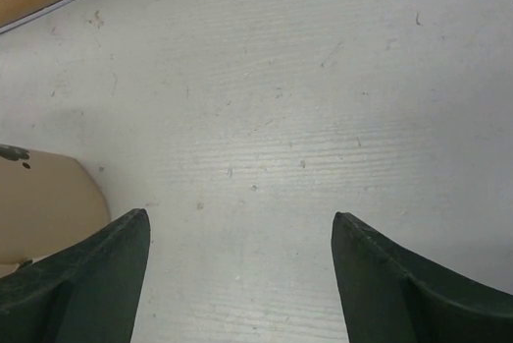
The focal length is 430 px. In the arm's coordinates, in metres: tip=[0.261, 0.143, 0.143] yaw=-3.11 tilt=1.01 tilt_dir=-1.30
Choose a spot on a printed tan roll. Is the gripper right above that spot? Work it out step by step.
Printed tan roll: at (13, 198)
Going straight down, the gripper lands at: (319, 214)
Offset right in the image ≈ -0.172 m
Offset up in the image ≈ 0.009 m
Image right, in the arm's axes = (cos(yaw), sin(yaw)) = (cos(-3.11), sin(-3.11)) = (-1.000, -0.032)
Image up, in the arm's axes = (-sin(yaw), cos(yaw)) = (0.032, -1.000)
Move = offset right · image right + offset up · image up = -0.172 · (-1.000, -0.032) + 0.009 · (0.032, -1.000) = (0.172, -0.003) m
Goal = tip + move = (0.261, 0.143) + (0.172, -0.003) = (0.433, 0.140) m
Distance to move = √(0.172² + (-0.003)²) = 0.172 m
Lined up (within 0.02 m)? 0.172 ≥ 0.02, so no
